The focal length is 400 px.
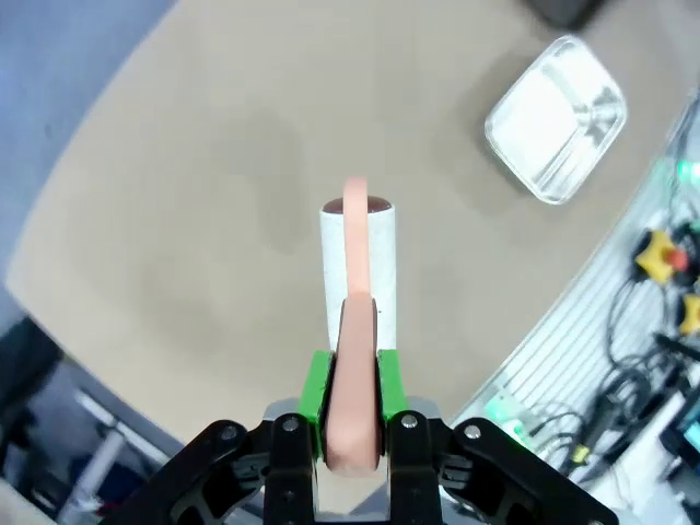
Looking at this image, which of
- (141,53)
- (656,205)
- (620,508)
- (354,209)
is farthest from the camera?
(620,508)

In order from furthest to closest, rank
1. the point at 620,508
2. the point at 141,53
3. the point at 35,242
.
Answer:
the point at 620,508
the point at 35,242
the point at 141,53

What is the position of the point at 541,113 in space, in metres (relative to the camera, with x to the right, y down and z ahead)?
(0.235, -0.189, 0.418)

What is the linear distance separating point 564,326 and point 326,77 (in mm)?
577

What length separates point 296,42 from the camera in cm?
37.9

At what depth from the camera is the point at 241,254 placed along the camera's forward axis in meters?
0.42

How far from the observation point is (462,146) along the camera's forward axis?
42.0cm

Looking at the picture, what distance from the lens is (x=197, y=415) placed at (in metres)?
0.46

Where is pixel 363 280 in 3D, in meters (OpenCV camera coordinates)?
(0.007, 0.006, 0.190)

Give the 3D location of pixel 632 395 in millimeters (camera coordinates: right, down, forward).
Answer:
(632, 281, 690)

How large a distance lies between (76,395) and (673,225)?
1.81 meters

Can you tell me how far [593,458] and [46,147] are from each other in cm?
185.6

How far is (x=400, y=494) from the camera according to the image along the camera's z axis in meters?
0.08

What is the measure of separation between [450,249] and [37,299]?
530 millimetres

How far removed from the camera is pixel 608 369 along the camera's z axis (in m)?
0.68

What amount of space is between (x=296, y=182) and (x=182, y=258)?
0.506ft

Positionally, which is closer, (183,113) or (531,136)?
(183,113)

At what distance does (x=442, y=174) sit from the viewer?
0.42m

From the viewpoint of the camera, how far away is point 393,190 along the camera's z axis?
42.4 cm

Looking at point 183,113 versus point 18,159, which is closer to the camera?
point 183,113

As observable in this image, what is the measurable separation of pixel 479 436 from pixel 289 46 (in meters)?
0.41

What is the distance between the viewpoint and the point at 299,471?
0.09 metres

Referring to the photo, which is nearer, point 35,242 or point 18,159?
point 35,242
